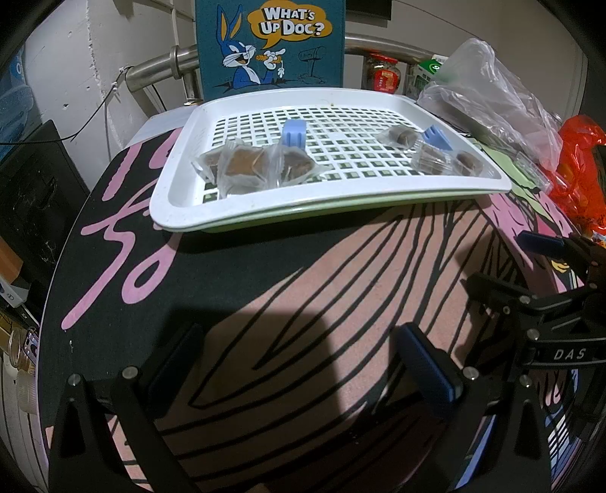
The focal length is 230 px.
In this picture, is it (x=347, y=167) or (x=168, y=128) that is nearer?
(x=347, y=167)

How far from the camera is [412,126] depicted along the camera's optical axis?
0.260m

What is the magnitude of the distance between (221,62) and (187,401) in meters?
0.444

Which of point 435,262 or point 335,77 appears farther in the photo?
point 335,77

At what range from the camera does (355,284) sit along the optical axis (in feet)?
0.427

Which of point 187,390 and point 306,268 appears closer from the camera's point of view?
point 187,390

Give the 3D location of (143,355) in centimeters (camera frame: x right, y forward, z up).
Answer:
(-8.8, 10.0, -5.5)

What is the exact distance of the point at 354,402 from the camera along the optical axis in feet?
0.300

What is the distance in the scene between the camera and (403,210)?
0.551 feet

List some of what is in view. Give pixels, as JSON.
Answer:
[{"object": "orange bag", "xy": [580, 171]}, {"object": "white slotted tray", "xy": [178, 205]}, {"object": "metal rail", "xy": [163, 66]}, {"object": "cartoon rabbit sign", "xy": [269, 42]}]

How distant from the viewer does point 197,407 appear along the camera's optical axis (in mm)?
87

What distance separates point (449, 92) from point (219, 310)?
49.3cm

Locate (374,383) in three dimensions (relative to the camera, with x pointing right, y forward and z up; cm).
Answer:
(3.6, 9.7, -6.1)

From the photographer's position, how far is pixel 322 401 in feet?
0.303

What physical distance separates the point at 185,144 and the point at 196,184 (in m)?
0.042

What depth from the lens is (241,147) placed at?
0.140 meters

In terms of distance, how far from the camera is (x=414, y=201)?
6.61 inches

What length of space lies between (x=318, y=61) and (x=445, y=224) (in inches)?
14.36
